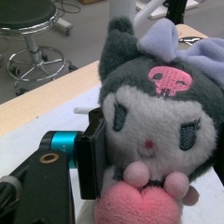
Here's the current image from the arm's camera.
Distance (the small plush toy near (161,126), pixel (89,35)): 67 inches
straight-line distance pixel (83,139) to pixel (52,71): 50 inches
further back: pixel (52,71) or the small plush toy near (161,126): pixel (52,71)
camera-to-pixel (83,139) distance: 3 inches
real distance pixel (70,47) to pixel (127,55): 61 inches
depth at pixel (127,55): 4 inches
